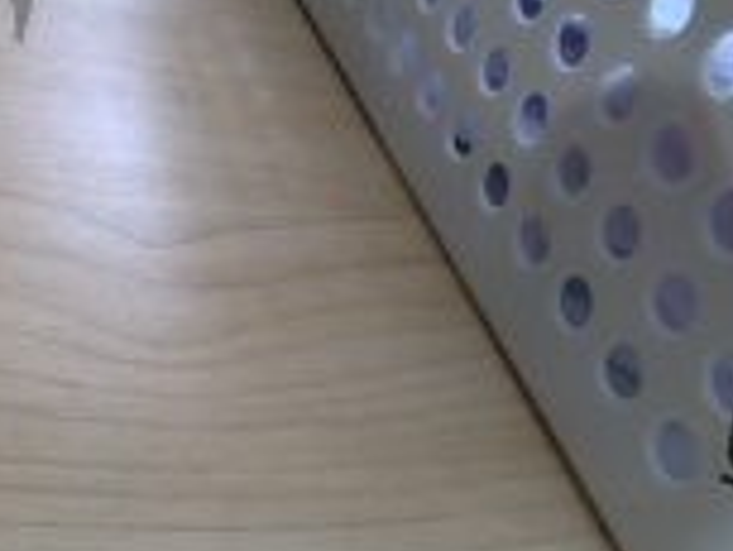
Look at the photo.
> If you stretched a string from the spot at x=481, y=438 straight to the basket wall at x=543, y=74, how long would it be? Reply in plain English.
The distance from the spot at x=481, y=438 to the basket wall at x=543, y=74 is 2.5 in.
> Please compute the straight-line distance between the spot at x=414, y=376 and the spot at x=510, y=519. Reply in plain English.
The direct distance between the spot at x=414, y=376 and the spot at x=510, y=519 works out to 1.2 in.
